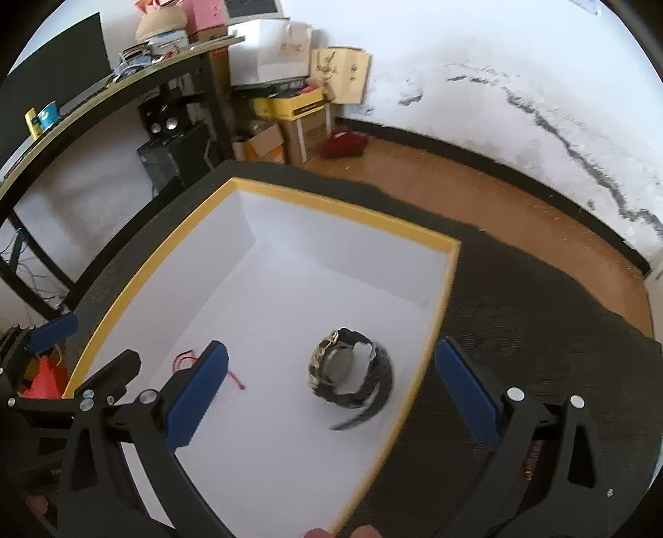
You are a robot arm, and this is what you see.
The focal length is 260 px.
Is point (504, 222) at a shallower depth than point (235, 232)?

no

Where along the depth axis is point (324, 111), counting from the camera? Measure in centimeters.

117.2

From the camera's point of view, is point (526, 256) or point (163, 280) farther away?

point (526, 256)

